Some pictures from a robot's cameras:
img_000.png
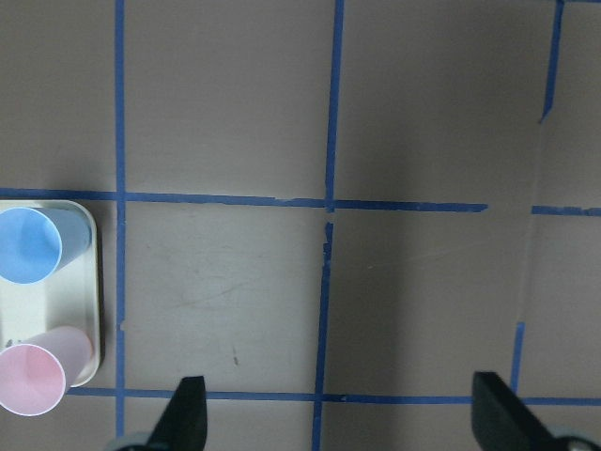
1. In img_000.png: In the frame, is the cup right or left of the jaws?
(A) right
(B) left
B
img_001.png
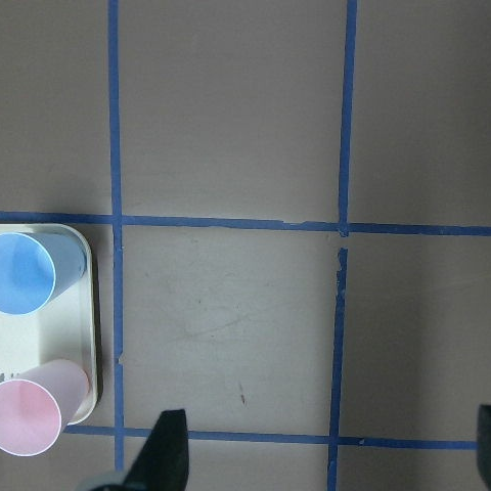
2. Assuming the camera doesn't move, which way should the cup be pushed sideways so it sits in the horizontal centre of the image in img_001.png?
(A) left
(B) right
B
